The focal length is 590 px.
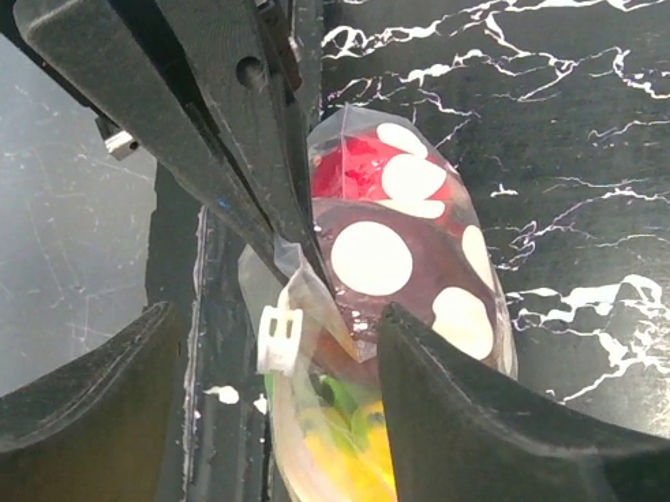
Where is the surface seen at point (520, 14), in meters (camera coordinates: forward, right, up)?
(0.409, 0.125, 0.161)

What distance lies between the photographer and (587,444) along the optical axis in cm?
6.5

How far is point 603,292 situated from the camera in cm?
36.3

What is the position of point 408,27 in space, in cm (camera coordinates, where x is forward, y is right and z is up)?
(43.7, 5.3, 16.5)

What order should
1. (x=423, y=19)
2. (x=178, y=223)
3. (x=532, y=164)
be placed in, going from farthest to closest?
1. (x=178, y=223)
2. (x=423, y=19)
3. (x=532, y=164)

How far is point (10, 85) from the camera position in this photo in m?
0.598

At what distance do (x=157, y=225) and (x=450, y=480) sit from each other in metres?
0.442

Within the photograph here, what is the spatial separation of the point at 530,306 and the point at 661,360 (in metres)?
0.074

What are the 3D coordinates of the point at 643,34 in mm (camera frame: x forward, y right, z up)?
(378, 190, 134)

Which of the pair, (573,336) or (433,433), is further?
(573,336)

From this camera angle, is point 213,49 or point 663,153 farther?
point 663,153

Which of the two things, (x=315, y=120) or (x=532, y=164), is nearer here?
(x=532, y=164)

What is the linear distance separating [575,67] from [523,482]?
0.382m

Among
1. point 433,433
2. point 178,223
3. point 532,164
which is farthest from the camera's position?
point 178,223

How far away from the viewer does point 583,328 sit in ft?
1.195

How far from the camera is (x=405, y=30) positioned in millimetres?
437

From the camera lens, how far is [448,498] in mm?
88

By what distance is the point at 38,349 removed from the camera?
0.521m

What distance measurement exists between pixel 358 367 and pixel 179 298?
0.309m

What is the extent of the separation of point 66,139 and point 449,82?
0.366 meters

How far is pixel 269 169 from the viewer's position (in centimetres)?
17.1

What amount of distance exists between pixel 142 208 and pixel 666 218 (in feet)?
1.271

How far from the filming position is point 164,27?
0.151 metres
